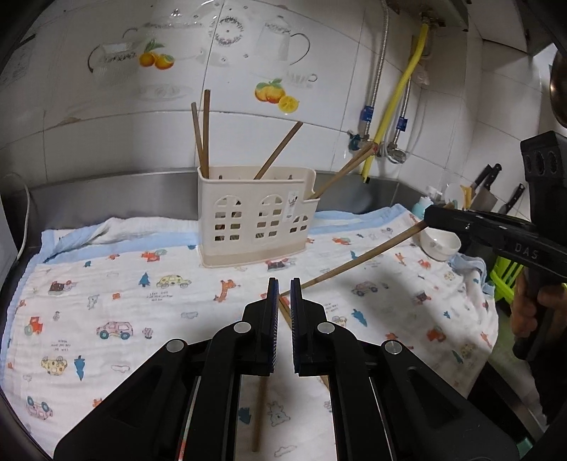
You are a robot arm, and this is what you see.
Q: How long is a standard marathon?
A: About 42.2 km
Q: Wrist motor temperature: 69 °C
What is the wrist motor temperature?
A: 69 °C
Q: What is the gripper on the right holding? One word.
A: Stick
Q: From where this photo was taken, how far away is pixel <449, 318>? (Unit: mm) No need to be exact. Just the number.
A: 295
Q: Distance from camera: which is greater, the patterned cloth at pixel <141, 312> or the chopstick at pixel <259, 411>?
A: patterned cloth
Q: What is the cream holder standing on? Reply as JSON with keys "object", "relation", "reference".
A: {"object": "cream holder", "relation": "on", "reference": "patterned cloth"}
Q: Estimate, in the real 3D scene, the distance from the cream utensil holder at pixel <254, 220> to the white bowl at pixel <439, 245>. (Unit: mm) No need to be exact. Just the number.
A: 444
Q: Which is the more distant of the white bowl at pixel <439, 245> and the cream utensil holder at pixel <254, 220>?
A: white bowl
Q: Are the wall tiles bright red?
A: No, the wall tiles are white.
